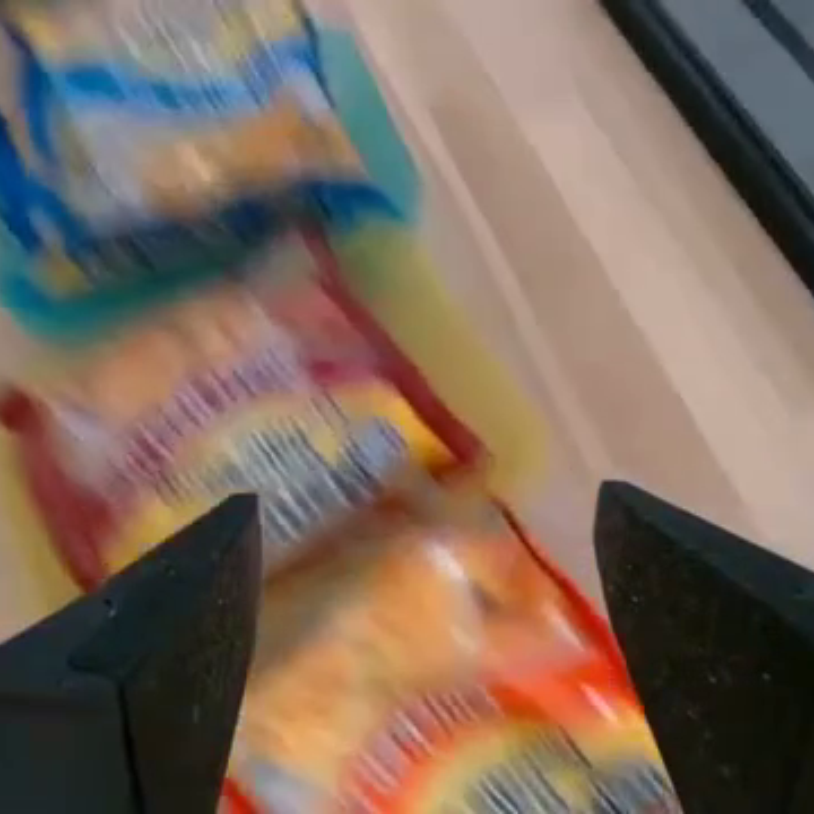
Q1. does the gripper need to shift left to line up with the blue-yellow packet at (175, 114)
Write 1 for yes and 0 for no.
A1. 1

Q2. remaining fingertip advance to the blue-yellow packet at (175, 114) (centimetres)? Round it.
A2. 20 cm

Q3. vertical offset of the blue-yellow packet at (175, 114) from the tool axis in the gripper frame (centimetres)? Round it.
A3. 6 cm up

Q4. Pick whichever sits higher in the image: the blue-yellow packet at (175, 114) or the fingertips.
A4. the blue-yellow packet at (175, 114)

